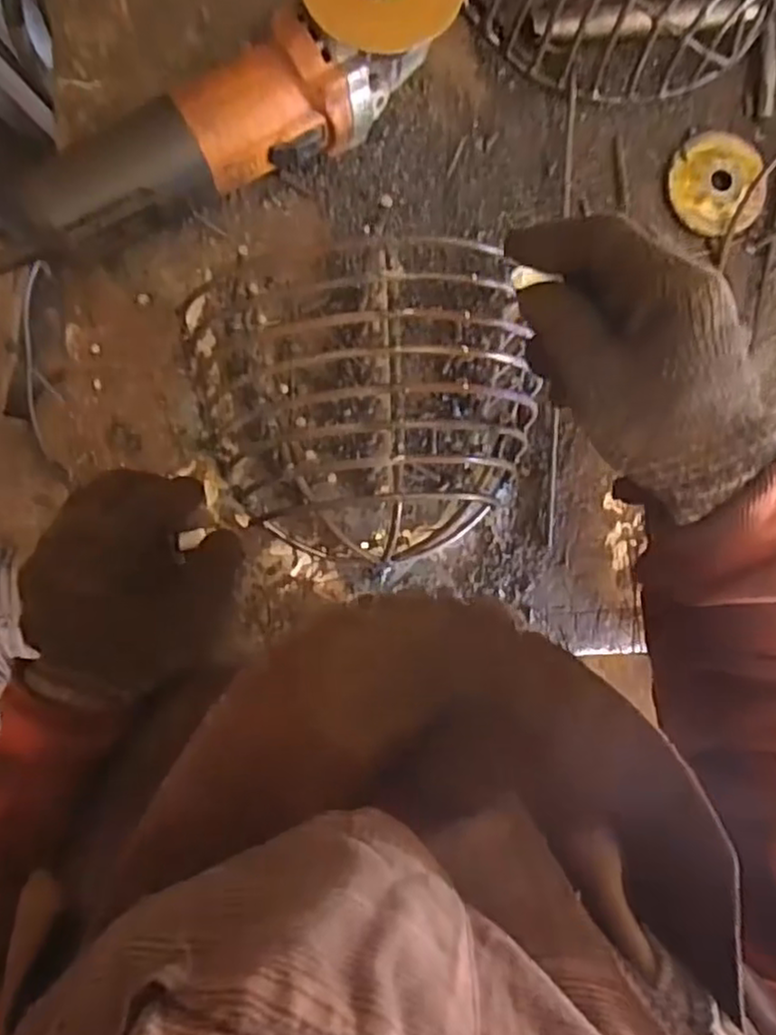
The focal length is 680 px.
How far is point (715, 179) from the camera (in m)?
0.496
